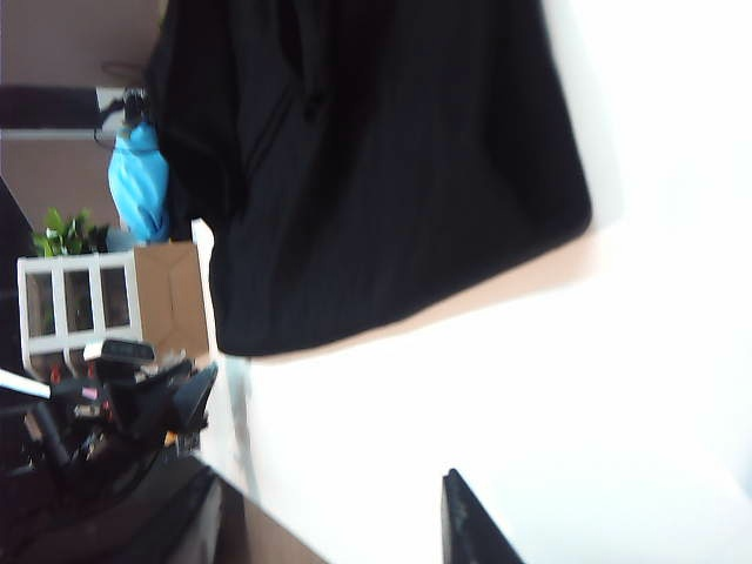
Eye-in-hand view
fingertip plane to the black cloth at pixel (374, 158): 0.15 metres.
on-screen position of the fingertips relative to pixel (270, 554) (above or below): Above.
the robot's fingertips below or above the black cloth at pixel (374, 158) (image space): Below.
